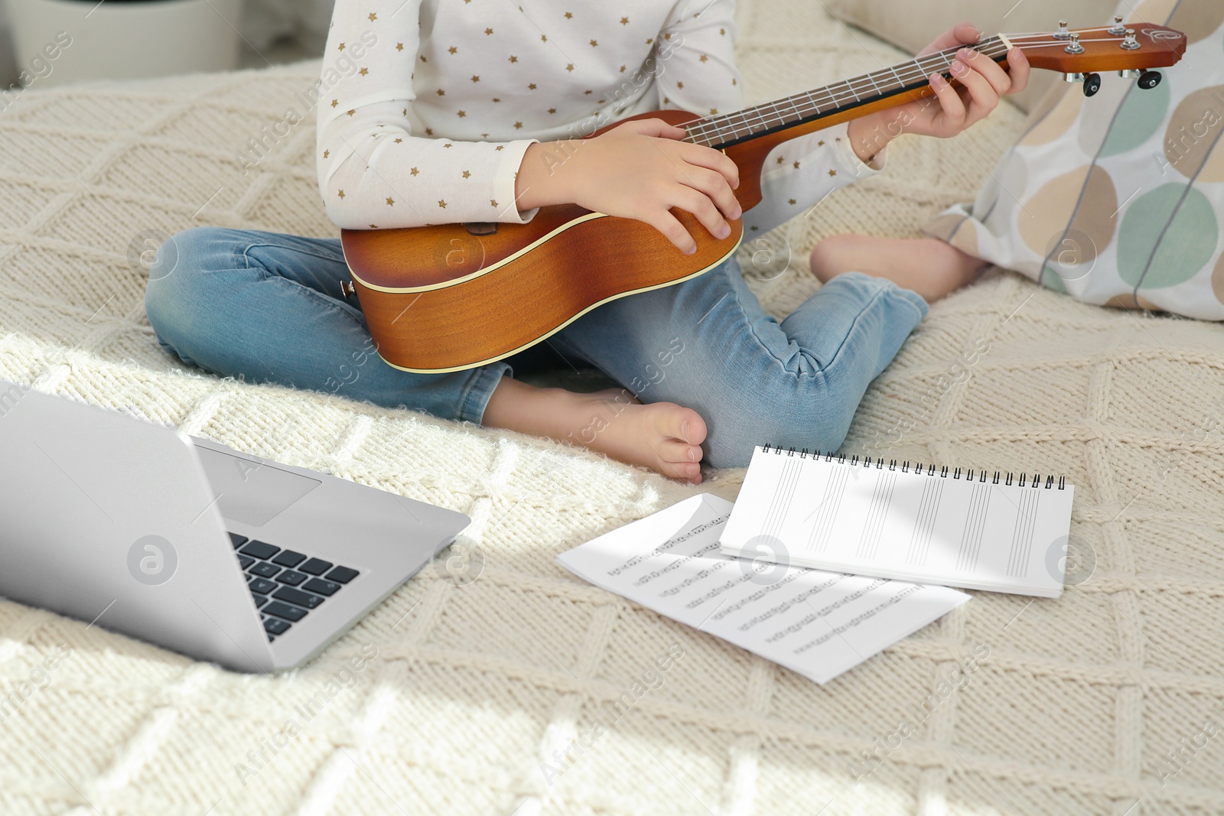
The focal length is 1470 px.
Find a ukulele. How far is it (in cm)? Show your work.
Position in the image: (628, 256)
Edge pixels: (371, 329), (1167, 30)
Apparent size = sqrt((1167 - 371)^2 + (329 - 30)^2) = 850 px
Actual size ≈ 61.9 cm
Depth = focal length * actual size / apparent size = 1470 * 61.9 / 850 = 107.1 cm
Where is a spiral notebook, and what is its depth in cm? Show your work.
Position in the image: (903, 521)
Edge pixels: (737, 504), (1065, 538)
Apparent size = sqrt((1065 - 737)^2 + (538 - 504)^2) = 330 px
Actual size ≈ 21.0 cm
Depth = focal length * actual size / apparent size = 1470 * 21.0 / 330 = 93.5 cm
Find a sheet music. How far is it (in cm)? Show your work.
Position in the image: (756, 593)
Edge pixels: (561, 556), (950, 611)
Apparent size = sqrt((950 - 561)^2 + (611 - 556)^2) = 393 px
Actual size ≈ 23.7 cm
Depth = focal length * actual size / apparent size = 1470 * 23.7 / 393 = 88.6 cm
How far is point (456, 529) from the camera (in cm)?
92.5
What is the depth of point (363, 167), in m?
1.058
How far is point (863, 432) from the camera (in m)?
1.128
